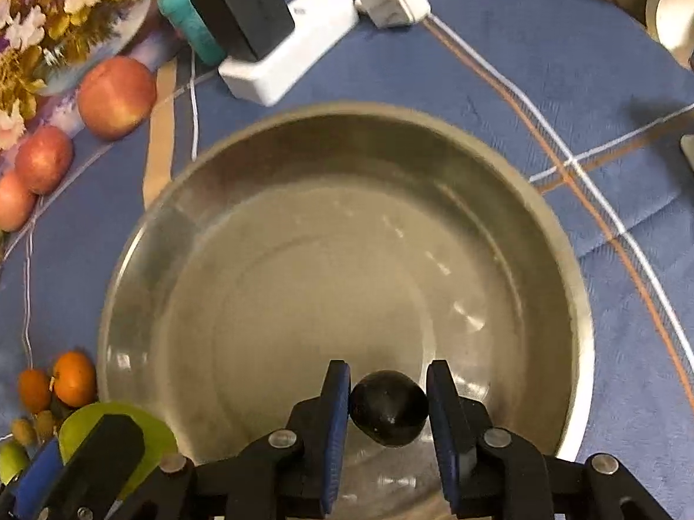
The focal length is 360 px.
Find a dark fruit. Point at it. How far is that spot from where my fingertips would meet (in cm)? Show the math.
Where the fingertips would meet: pixel (386, 377), depth ≈ 12.9 cm
Dark fruit: pixel (387, 404), depth ≈ 10.9 cm
Forward = object depth − fingertip depth = 10.9 − 12.9 = -2.0 cm
Right of the fingertips ≈ 0.0 cm
Down from the fingertips ≈ 0.3 cm
Distance = √(forward² + right² + down²) = √((-2.0)² + 0.0² + 0.3²) = 2.0 cm
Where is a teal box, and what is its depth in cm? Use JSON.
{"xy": [175, 3], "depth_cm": 18.0}
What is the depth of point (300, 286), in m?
0.17
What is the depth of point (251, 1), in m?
0.16
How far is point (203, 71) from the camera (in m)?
0.25
